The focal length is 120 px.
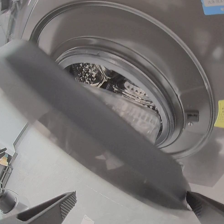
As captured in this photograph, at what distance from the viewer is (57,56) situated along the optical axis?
0.205 metres

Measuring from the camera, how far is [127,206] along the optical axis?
492 mm

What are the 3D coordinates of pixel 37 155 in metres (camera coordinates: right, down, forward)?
(-1.111, 0.587, 1.543)

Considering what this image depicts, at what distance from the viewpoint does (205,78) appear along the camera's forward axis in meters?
0.102

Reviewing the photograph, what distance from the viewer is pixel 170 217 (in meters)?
0.351

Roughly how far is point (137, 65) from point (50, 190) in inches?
48.93

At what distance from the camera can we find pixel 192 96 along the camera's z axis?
131mm

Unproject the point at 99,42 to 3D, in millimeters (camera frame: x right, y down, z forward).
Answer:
(-18, -89, 146)

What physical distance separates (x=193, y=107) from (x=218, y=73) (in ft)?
0.209

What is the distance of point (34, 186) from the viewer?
109.0cm

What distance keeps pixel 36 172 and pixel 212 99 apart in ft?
5.812

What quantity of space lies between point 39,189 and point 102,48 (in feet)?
4.700

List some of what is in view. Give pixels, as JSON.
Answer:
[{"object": "steel drum", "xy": [109, 80]}]

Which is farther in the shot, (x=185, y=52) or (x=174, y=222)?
(x=174, y=222)

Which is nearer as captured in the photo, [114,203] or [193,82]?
[193,82]

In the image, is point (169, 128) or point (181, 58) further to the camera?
point (169, 128)

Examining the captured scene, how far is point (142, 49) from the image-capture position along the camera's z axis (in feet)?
0.410

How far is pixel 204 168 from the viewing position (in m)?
0.238
